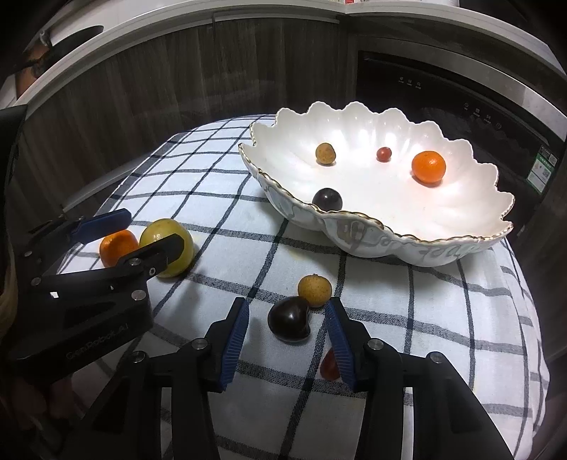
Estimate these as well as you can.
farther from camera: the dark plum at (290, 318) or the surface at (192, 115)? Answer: surface at (192, 115)
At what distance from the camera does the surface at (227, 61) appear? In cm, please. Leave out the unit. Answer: 38.6
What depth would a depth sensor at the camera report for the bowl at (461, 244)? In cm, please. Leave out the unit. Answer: 9.0
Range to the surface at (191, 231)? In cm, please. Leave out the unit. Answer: 20.2
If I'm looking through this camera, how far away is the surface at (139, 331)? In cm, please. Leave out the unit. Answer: 7.3
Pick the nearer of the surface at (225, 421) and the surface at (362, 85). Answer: surface at (225, 421)
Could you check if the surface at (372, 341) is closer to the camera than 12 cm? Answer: Yes.
